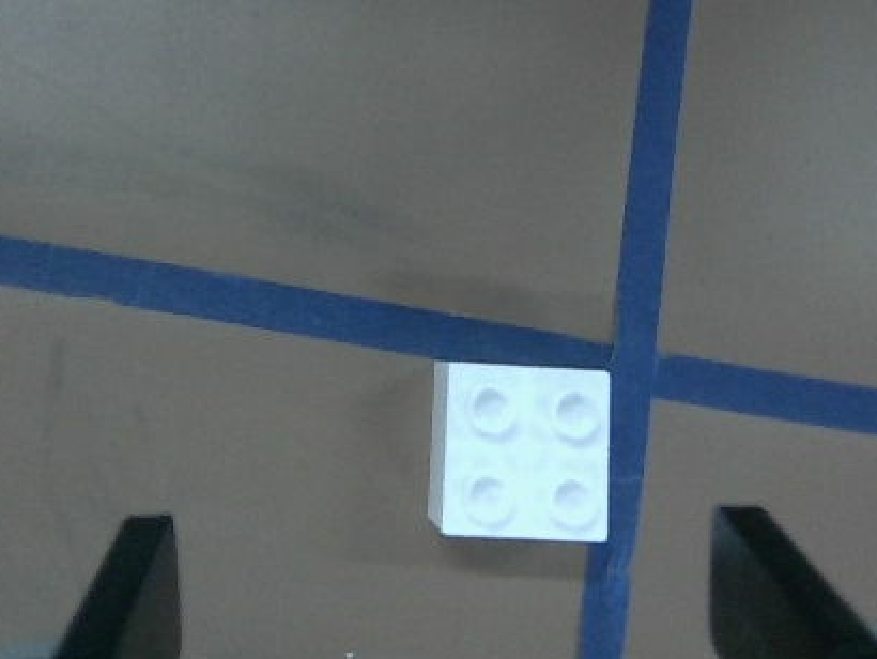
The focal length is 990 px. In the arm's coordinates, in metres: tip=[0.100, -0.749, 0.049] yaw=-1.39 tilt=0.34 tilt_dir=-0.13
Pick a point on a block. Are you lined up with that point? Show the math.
Block: at (520, 433)
Going straight down, the gripper lands at: (401, 515)
Error right in the picture ≈ 0.020 m
Error up in the picture ≈ 0.017 m
Picture right, in the arm's axes = (cos(yaw), sin(yaw)) = (cos(-1.39), sin(-1.39)) = (0.180, -0.984)
Picture up, in the arm's axes = (-sin(yaw), cos(yaw)) = (0.984, 0.180)
Move = error right × picture right + error up × picture up = 0.020 × (0.180, -0.984) + 0.017 × (0.984, 0.180) = (0.020, -0.017) m
Target = tip + move = (0.100, -0.749) + (0.020, -0.017) = (0.120, -0.766) m
Distance to move = √(0.020² + (-0.017)²) = 0.026 m
Lined up (within 0.02 m)? 0.026 ≥ 0.02, so no
